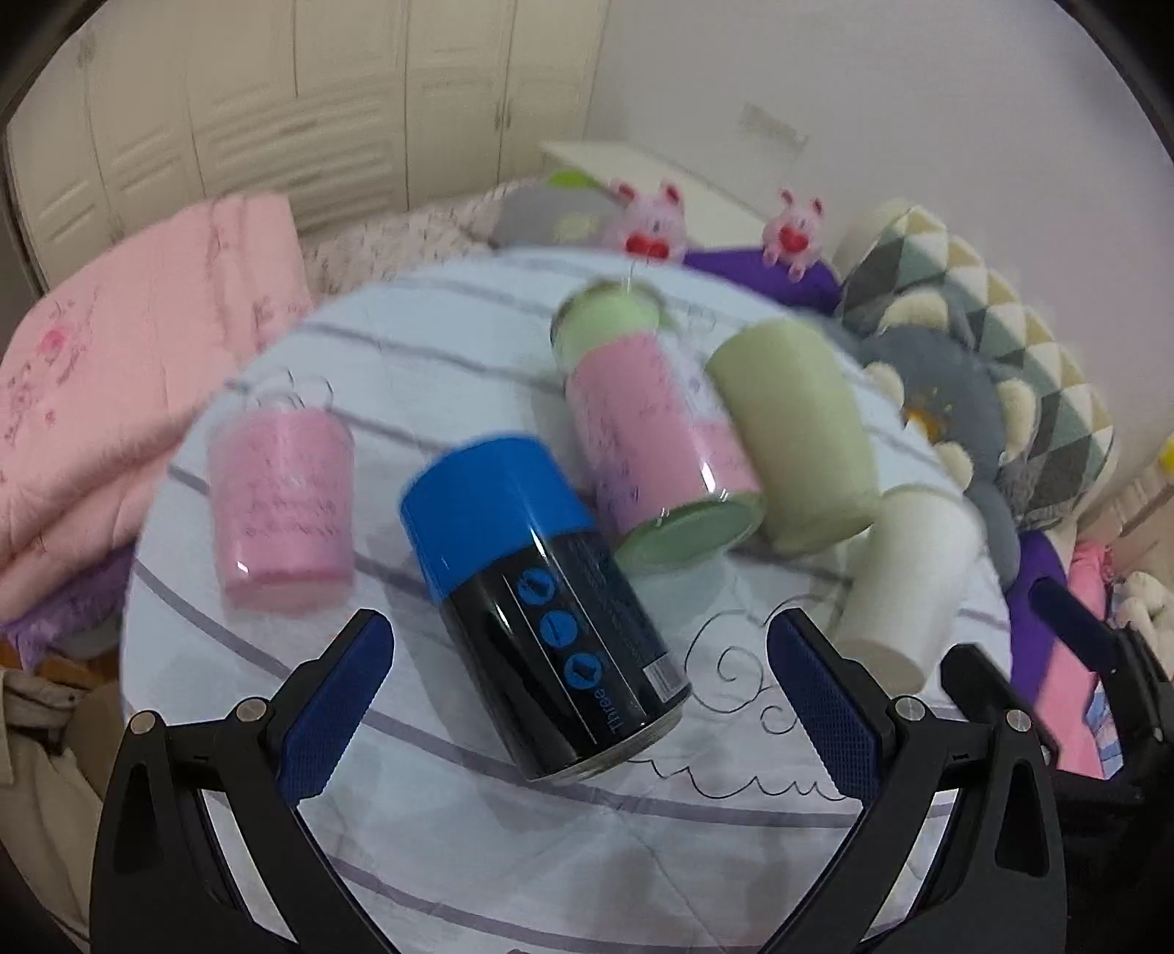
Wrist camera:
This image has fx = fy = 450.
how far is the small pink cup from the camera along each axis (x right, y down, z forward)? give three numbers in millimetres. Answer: (-103, 7, 135)
